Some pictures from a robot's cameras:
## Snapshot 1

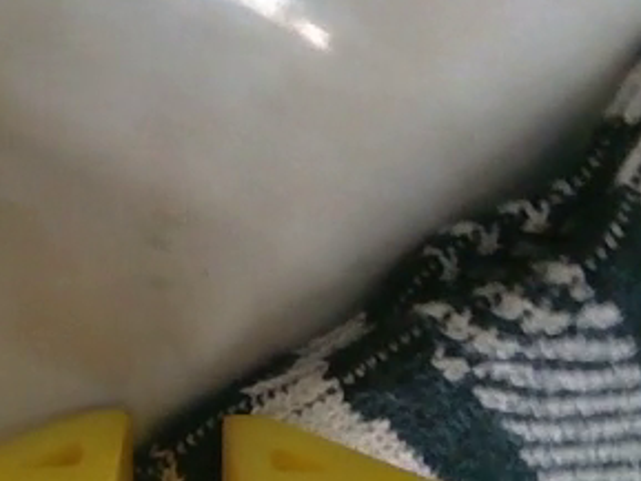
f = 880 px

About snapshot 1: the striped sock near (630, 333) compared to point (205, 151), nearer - point (205, 151)
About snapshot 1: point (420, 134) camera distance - 3.7 inches
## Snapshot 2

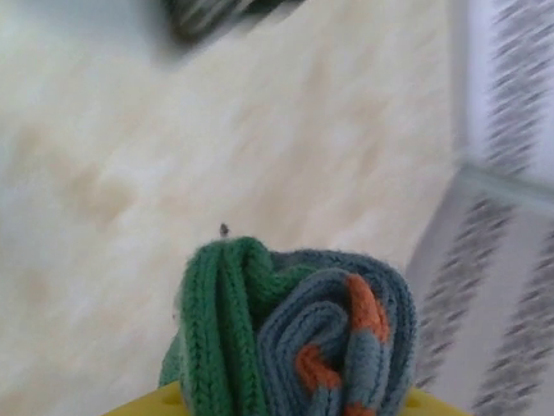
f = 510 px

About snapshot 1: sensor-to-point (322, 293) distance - 3.9 inches
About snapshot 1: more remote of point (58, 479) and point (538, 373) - point (538, 373)
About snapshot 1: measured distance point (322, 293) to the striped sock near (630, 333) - 1.3 inches
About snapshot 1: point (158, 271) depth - 3.3 inches
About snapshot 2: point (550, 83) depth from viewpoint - 25.7 inches
